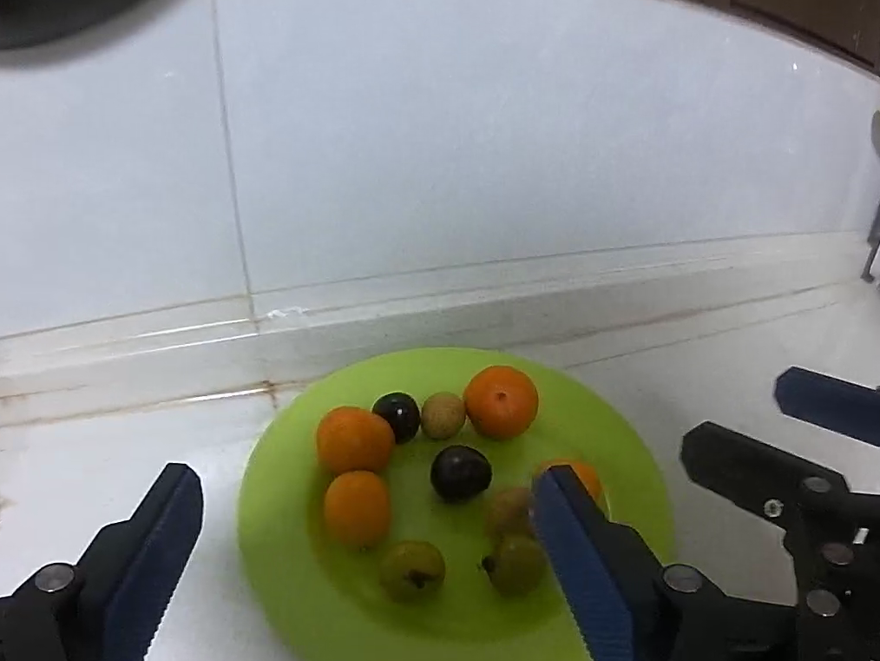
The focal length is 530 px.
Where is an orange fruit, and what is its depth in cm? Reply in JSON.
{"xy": [502, 394], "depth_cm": 27.9}
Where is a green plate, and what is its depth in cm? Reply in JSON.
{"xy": [462, 649], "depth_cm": 19.2}
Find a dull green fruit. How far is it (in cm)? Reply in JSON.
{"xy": [415, 567], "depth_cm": 20.7}
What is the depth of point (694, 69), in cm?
28.0
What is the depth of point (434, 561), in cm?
21.1
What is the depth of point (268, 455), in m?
0.270
